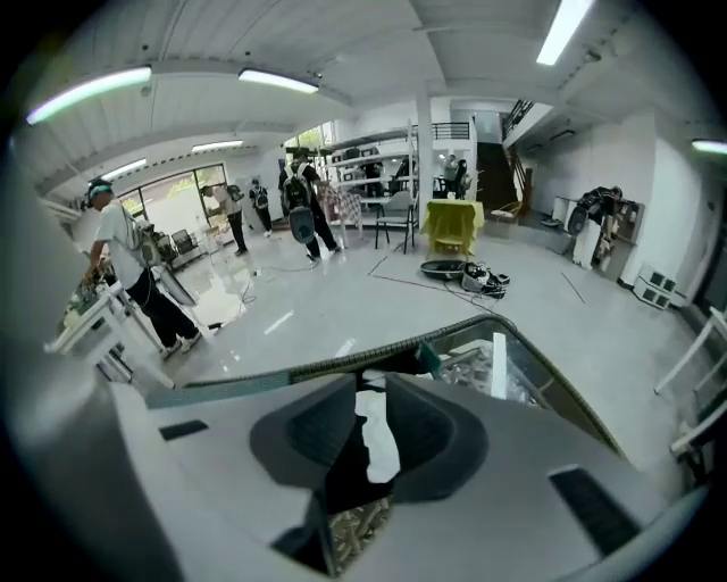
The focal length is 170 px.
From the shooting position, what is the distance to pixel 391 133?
7.813ft

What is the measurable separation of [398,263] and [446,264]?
58.2cm

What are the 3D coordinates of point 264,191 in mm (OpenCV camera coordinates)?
(-2778, -2576, 3758)

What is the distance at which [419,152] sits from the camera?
8.671ft

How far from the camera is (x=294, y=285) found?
1776mm

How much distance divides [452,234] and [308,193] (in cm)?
183.7

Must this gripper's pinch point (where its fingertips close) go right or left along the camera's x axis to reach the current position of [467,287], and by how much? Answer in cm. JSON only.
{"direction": "right", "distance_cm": 89.5}

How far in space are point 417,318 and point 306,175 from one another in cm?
198.5

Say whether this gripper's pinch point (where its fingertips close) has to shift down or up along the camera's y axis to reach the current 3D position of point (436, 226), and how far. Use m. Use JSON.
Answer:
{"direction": "up", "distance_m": 0.778}

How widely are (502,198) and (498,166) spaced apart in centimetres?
136.4

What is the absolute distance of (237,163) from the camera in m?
3.82

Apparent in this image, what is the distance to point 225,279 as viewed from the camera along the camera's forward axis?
213.8cm

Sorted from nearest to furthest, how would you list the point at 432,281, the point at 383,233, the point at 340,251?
the point at 432,281
the point at 340,251
the point at 383,233

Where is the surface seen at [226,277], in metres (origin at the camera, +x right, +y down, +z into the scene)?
(-2.156, -0.165, 2.151)

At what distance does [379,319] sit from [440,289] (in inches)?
26.37

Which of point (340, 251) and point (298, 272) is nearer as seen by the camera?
point (298, 272)

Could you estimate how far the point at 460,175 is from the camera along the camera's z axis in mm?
2900

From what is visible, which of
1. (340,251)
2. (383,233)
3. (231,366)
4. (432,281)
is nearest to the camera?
(231,366)

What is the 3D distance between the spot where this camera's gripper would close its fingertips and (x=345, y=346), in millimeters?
1028

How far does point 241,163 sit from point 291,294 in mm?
5593

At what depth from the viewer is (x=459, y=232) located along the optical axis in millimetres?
1947

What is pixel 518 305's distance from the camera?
47.15 inches

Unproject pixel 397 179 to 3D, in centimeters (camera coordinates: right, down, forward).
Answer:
(47.6, -187.7, 261.6)

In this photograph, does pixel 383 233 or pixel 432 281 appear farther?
pixel 383 233

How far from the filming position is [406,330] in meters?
1.15

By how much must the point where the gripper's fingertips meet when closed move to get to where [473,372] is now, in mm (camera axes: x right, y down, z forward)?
(158, 68, 105)

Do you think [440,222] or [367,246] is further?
[367,246]
